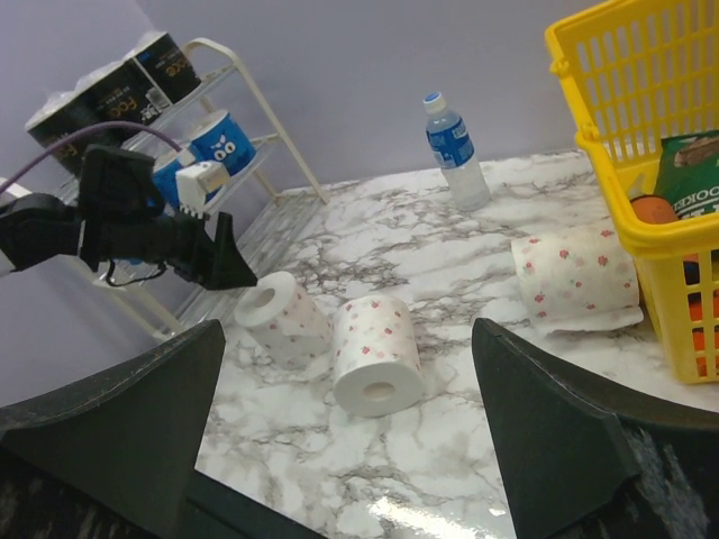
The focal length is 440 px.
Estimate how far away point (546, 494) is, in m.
0.089
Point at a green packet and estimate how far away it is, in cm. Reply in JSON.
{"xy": [688, 182], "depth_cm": 51.5}
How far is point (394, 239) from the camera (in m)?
0.824
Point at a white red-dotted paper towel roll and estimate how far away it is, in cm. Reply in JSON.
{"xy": [378, 376], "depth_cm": 51.0}
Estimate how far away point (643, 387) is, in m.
0.445
